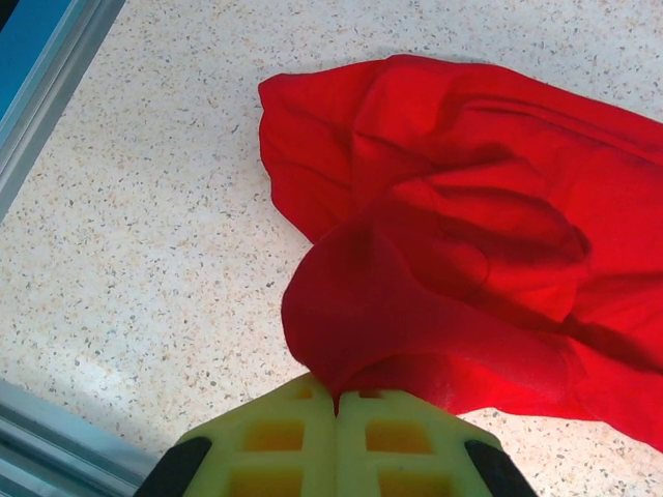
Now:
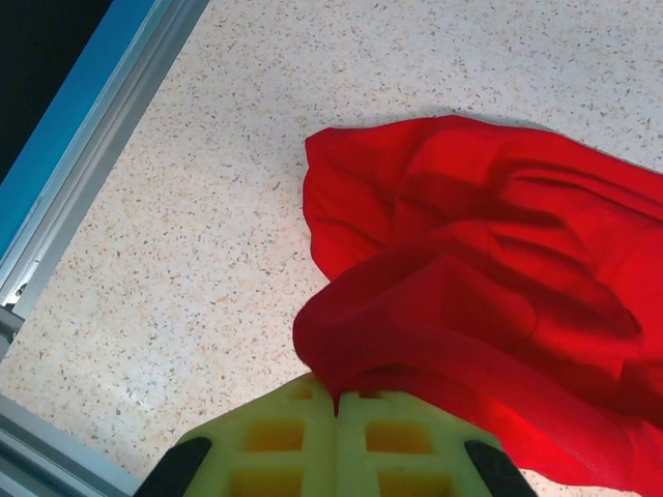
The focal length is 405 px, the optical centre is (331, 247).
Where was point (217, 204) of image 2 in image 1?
[174, 149]
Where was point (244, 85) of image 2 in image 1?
[199, 28]
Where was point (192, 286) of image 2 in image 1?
[150, 232]
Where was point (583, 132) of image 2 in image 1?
[535, 69]
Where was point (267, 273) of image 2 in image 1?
[228, 216]
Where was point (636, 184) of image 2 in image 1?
[584, 115]
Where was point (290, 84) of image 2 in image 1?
[246, 27]
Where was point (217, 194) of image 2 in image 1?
[173, 138]
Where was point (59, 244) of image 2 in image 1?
[6, 196]
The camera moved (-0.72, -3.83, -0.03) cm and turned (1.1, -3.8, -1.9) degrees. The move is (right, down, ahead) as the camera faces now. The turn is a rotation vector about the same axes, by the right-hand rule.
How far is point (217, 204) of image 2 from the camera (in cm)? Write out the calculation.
Same point in image 1: (174, 149)
Lens distortion: small
With the camera's turn undone = (174, 149) rotated by (-1.1, 3.8, 1.9) degrees = (208, 155)
Disparity in y = 155 - 204 = -49 px
Pixels from centre = 155 - 247 = -92 px
Depth = (focal length · move down - pixels from centre · move ahead) / disparity = (405 · (-3.83) - (-92) · (-0.03)) / (-49) = (-1551.15 - 2.76) / (-49) = -1553.91 / (-49) = 31.7 cm
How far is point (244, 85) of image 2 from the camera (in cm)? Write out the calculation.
Same point in image 1: (199, 28)
Lens distortion: small
With the camera's turn undone = (199, 28) rotated by (-1.1, 3.8, 1.9) degrees = (236, 38)
Disparity in y = 38 - 85 = -47 px
Pixels from centre = 38 - 247 = -209 px
Depth = (focal length · move down - pixels from centre · move ahead) / disparity = (405 · (-3.83) - (-209) · (-0.03)) / (-47) = (-1551.15 - 6.27) / (-47) = -1557.42 / (-47) = 33.1 cm
